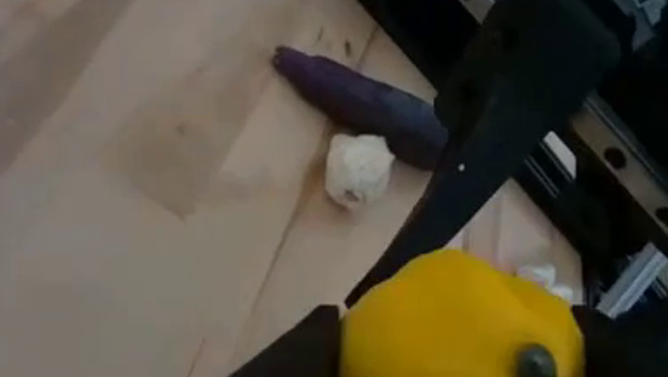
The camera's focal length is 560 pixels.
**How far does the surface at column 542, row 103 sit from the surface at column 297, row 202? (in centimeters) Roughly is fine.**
21 centimeters or so.

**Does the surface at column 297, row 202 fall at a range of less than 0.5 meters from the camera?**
yes

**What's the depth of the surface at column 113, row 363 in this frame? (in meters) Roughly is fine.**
Looks like 0.22 meters.

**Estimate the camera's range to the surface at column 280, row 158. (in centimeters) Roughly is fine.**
33 centimeters.

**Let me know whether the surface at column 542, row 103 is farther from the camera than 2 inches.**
yes

